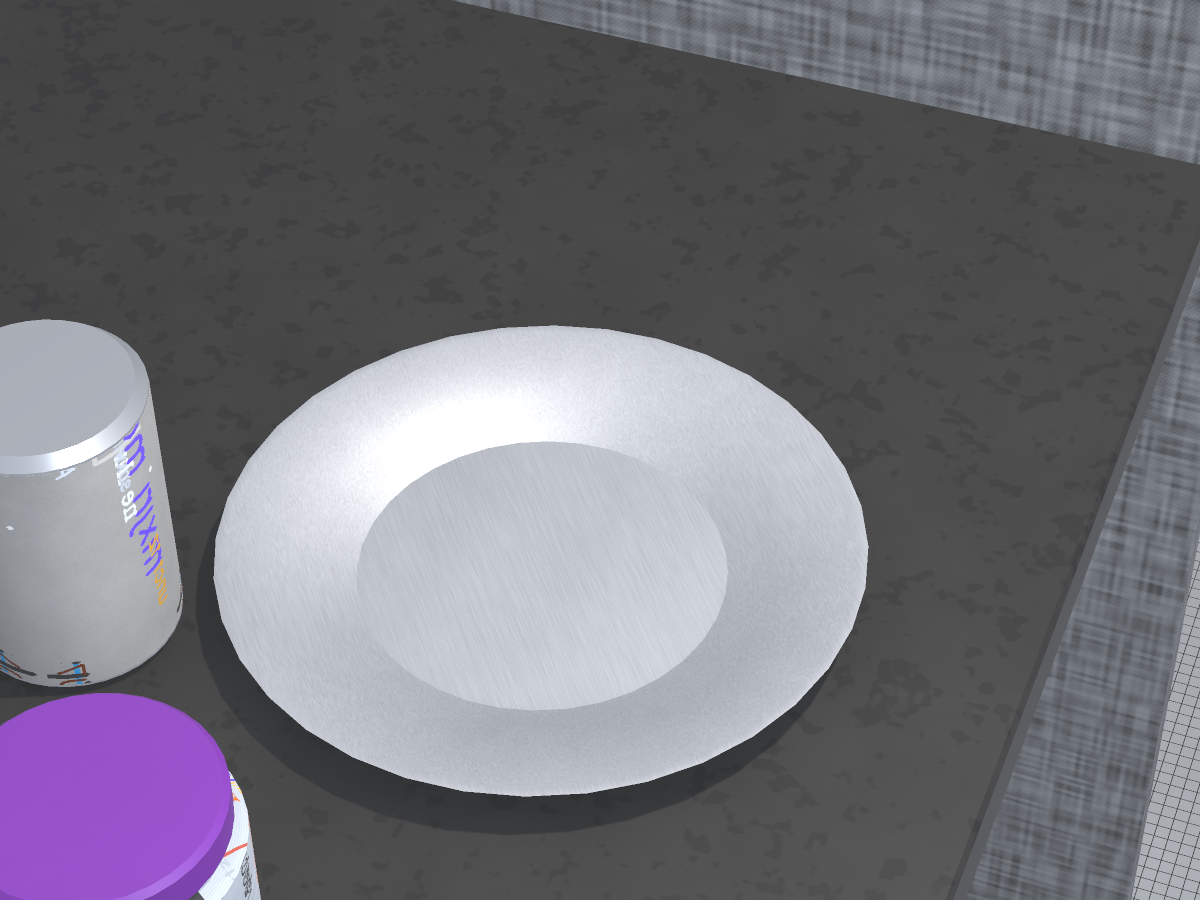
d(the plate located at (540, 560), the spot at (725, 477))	7.7 cm.
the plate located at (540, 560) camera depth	103.8 cm.
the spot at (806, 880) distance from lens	93.9 cm.
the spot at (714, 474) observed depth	106.3 cm.
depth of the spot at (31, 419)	93.9 cm.
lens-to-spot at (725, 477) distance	106.1 cm.
